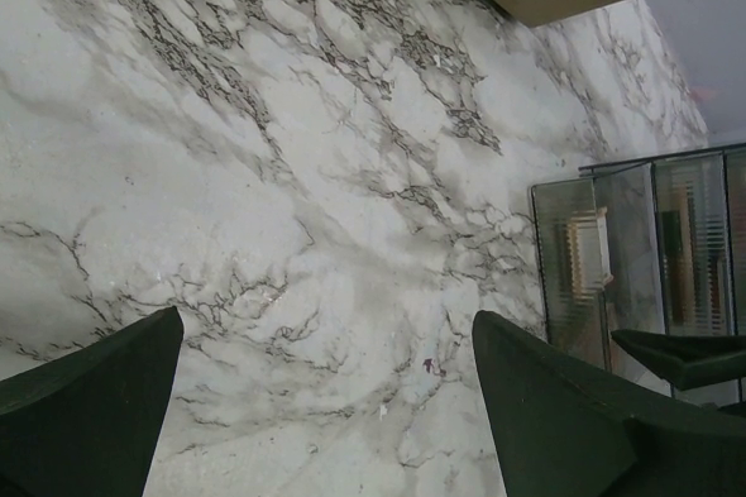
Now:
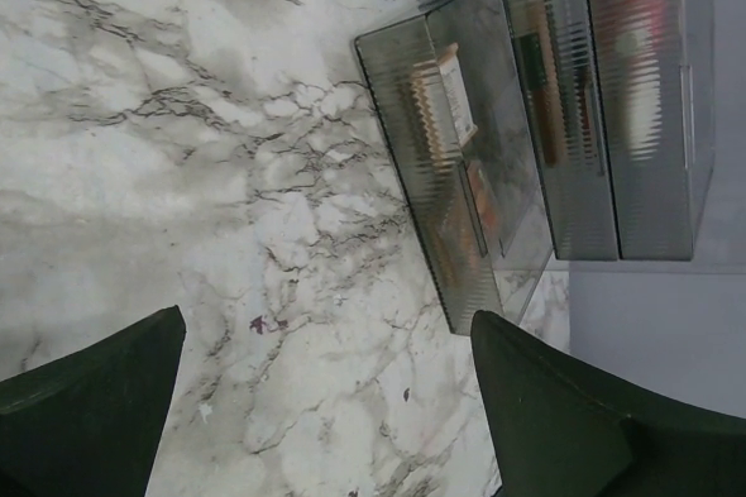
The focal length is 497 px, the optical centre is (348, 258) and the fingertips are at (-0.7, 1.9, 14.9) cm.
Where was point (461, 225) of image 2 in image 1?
[591, 348]
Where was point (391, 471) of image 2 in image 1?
out of view
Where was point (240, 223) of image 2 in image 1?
[435, 286]
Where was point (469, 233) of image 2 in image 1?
[598, 355]
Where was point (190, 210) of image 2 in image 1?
[410, 265]
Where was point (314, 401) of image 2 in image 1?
[448, 447]
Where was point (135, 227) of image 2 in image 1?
[381, 263]
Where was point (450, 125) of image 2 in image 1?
[596, 266]
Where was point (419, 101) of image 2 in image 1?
[572, 241]
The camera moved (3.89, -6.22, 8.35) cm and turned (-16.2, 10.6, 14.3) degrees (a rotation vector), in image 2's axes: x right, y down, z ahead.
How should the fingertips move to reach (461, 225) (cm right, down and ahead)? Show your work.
In image 1: (591, 348)
Lens distortion: small
Corrected for the turn = (591, 348) rotated by (16.2, -10.6, -14.3) degrees = (483, 158)
Disparity in y = 158 - 225 = -67 px
Pixels from centre = 158 - 258 = -100 px
Depth = (focal length * move down - pixels from centre * move ahead) / disparity = (497 * (-6.22) - (-100) * 8.35) / (-67) = (-3091.34 - (-835)) / (-67) = -2256.34 / (-67) = 33.7 cm
Right of the camera = (x - centre x) * depth / focal length = (461 - 348) * 33.7 / 497 = 7.7 cm
Down from the camera = (y - centre y) * depth / focal length = (225 - 258) * 33.7 / 497 = -2.2 cm
From the fingertips = (right, down, depth) - fingertips = (7.7, -2.2, 33.7) - (-0.7, 1.9, 14.9) = (8.4, -4.1, 18.8) cm
Would the fingertips close on that exact spot? no
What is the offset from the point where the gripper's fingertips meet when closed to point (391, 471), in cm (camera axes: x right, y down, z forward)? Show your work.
In image 1: out of view, so can't triangulate
Estimated depth: about 33.4 cm
Right of the camera = (x - centre x) * depth / focal length = (391 - 348) * 33.4 / 497 = 2.9 cm
Down from the camera = (y - centre y) * depth / focal length = (471 - 258) * 33.4 / 497 = 14.3 cm
From the fingertips = (right, down, depth) - fingertips = (2.9, 14.3, 33.4) - (-0.7, 1.9, 14.9) = (3.6, 12.4, 18.5) cm
Would the fingertips close on that exact spot? no
